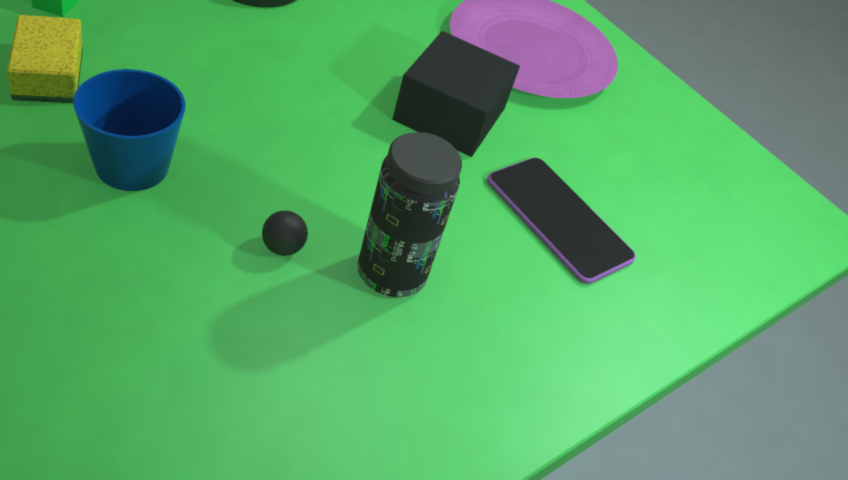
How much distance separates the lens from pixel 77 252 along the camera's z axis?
0.74 meters

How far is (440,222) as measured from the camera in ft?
2.35

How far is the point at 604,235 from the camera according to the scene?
2.888 feet

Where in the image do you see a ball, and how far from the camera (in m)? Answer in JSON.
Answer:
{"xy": [284, 233], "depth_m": 0.756}

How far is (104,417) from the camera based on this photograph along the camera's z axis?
0.65m

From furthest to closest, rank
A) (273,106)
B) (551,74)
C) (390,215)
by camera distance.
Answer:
(551,74)
(273,106)
(390,215)

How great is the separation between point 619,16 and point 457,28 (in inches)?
58.95

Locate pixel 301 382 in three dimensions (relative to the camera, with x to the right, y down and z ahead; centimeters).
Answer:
(-9.7, 11.2, 70.0)

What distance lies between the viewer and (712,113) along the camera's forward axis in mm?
1084

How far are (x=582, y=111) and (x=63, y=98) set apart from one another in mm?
558

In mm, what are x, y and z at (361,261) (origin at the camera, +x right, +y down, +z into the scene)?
(-54, 19, 771)

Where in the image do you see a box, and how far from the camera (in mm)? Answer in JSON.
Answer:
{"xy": [455, 92], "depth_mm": 897}

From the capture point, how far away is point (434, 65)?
92.0 cm

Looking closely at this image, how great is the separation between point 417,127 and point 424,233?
24.6cm

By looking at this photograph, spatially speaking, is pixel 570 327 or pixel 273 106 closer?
pixel 570 327

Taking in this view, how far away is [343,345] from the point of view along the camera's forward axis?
73.3 cm

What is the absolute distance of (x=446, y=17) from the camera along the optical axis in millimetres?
1100

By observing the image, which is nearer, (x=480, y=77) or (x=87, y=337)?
(x=87, y=337)

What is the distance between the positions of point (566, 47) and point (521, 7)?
0.08m
